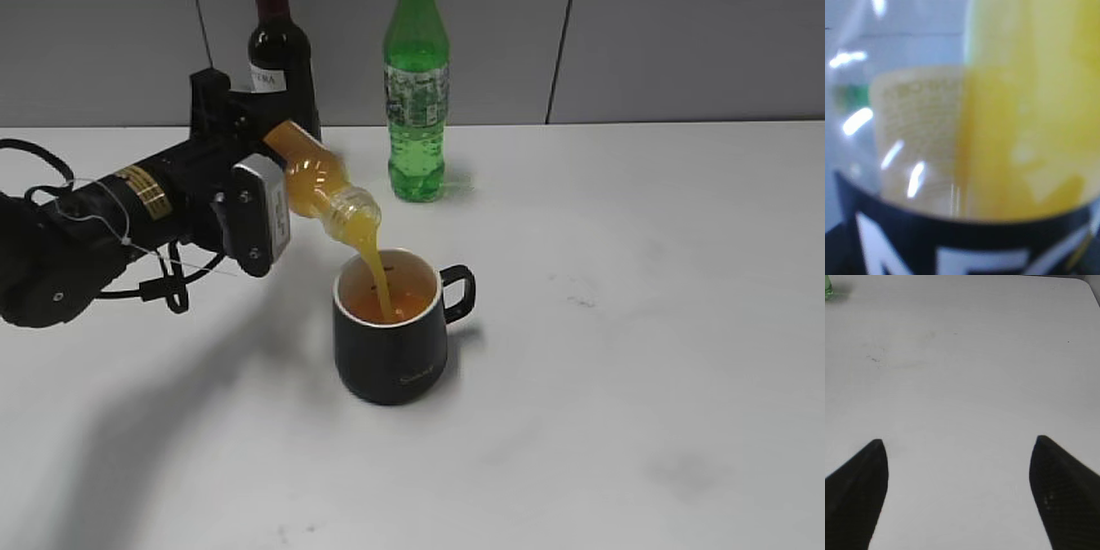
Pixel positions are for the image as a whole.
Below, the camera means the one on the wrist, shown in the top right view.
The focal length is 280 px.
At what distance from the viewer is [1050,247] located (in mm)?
80

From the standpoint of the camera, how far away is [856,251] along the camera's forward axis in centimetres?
7.2

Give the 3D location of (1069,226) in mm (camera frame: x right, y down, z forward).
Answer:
(31, 26, 86)

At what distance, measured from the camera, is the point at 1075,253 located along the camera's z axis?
0.235ft

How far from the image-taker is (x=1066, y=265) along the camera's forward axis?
69mm

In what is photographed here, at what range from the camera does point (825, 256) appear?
0.068 meters

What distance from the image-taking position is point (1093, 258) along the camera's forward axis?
0.228ft

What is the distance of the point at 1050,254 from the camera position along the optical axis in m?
0.080

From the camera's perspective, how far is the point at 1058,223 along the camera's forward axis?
0.088 metres
